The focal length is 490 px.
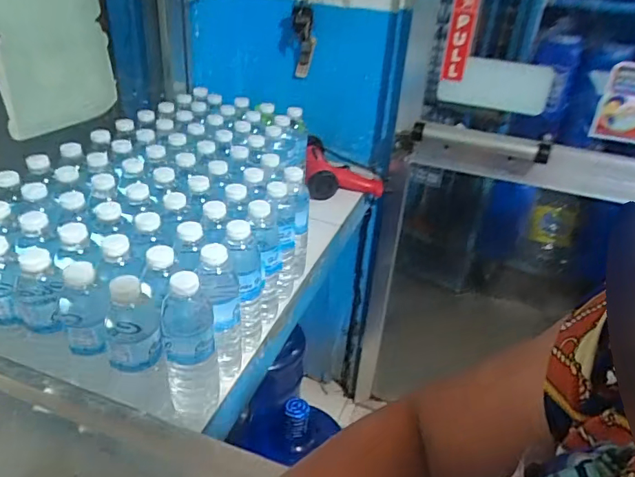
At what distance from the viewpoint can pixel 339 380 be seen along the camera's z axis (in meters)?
1.695

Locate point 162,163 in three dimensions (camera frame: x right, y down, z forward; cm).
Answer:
(-26.2, -12.7, 82.5)

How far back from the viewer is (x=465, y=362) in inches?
95.03

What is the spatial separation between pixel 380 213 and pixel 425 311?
115.9 centimetres

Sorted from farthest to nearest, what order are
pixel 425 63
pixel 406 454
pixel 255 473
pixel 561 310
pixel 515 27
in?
1. pixel 561 310
2. pixel 515 27
3. pixel 425 63
4. pixel 255 473
5. pixel 406 454

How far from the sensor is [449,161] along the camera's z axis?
116.3 cm

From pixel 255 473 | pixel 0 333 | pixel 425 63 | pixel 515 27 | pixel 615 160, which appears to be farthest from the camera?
pixel 515 27

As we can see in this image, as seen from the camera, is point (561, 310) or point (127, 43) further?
point (561, 310)

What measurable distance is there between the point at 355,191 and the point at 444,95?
0.962 feet

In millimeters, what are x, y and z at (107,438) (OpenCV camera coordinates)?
(-237, 225, 550)

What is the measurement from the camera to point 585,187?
107.4cm

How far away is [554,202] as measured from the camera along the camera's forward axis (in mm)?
2238

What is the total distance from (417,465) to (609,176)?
3.019 ft

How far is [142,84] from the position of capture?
116.5 cm

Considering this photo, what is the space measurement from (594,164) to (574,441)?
0.948 meters

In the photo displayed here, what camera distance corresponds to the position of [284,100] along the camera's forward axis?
1.270 meters

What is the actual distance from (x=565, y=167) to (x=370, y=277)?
64.7 cm

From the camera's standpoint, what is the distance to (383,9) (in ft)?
3.500

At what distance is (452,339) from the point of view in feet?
7.953

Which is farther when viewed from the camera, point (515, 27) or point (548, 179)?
point (515, 27)

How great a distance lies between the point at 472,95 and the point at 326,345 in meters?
0.910

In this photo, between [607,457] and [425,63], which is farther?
[425,63]

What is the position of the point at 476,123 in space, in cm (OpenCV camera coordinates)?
(58.4, -42.4, 179.8)
